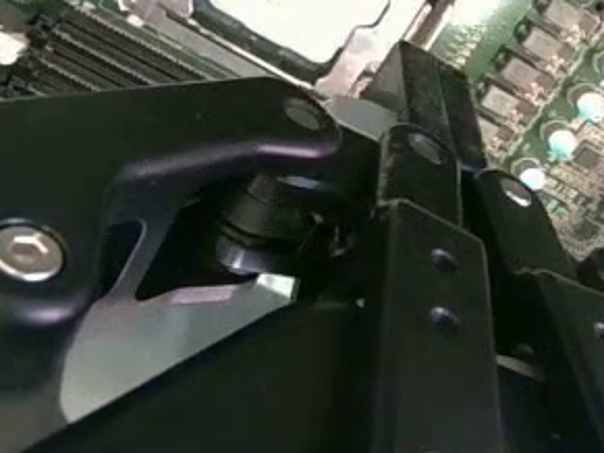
1. Please report the distance between the lens and point column 165, row 5.
A: 227 mm
B: 105 mm
A: 227 mm
2. Could you tell me how far apart point column 165, row 5 and point column 339, row 171 really are?
A: 67 mm
B: 132 mm
B: 132 mm
3. How far from the camera would you say point column 339, row 171 is?
A: 57 mm
B: 114 mm
C: 163 mm
D: 80 mm
B: 114 mm
4. how far away is point column 198, row 379 from the camera in this shot
A: 74 mm
B: 135 mm
C: 41 mm
A: 74 mm
5. Quick one: point column 594, row 169 nearer the lens than point column 5, row 154?
A: No
B: Yes
A: No
6. What is the distance between the camera and point column 532, row 44?
A: 227 mm
B: 494 mm
C: 105 mm
A: 227 mm
7. I'd like the distance from the camera to point column 252, row 15.
A: 891 mm
B: 225 mm
C: 448 mm
B: 225 mm
